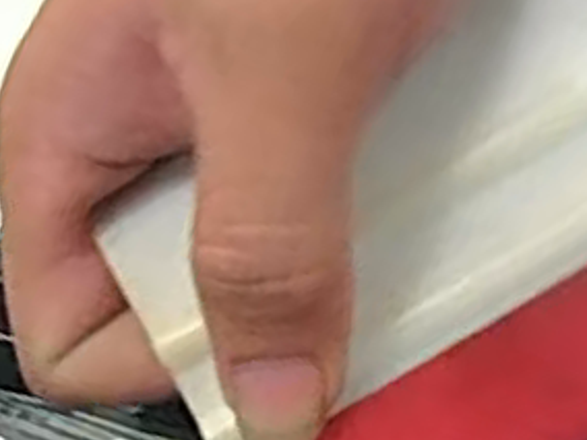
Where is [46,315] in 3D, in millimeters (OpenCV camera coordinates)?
(-40, 16, 211)

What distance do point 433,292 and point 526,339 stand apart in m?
0.016

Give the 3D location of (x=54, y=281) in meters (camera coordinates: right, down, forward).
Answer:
(-0.038, 0.010, 0.209)

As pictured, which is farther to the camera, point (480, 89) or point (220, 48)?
point (480, 89)

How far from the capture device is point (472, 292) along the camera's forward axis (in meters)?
0.198

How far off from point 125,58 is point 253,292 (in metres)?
0.041

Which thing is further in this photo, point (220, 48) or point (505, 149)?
point (505, 149)

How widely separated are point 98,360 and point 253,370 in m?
0.032

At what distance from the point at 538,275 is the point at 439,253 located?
0.016m

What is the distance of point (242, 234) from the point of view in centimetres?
17.8

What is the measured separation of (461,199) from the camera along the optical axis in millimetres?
199

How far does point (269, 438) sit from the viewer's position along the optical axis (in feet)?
0.643

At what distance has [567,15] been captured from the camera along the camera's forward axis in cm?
20.0

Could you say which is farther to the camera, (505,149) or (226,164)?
(505,149)

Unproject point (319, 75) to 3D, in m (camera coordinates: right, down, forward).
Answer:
(0.004, -0.020, 0.175)

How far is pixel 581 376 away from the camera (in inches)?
7.69

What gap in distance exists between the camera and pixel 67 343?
0.696 ft

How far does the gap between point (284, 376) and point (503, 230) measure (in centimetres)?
4.1

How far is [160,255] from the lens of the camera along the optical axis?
0.676ft

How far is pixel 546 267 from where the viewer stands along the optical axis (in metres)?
0.197

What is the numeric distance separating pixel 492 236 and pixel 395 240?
15 millimetres
